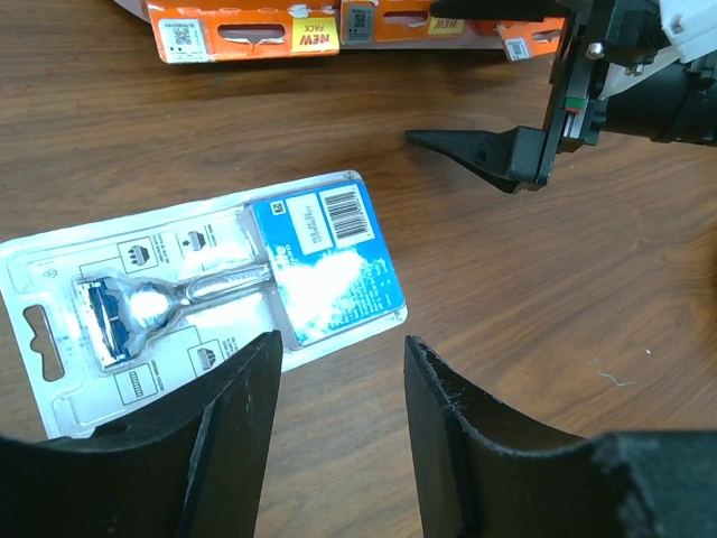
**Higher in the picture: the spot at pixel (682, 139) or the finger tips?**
The spot at pixel (682, 139)

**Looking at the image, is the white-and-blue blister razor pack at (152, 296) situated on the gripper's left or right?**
Left

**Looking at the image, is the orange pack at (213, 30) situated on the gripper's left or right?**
Left

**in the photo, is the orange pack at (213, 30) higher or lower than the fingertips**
Higher

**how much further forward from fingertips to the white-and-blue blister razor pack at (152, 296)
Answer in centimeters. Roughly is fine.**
5 cm

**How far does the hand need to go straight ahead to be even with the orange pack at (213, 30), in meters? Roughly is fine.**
0.16 m

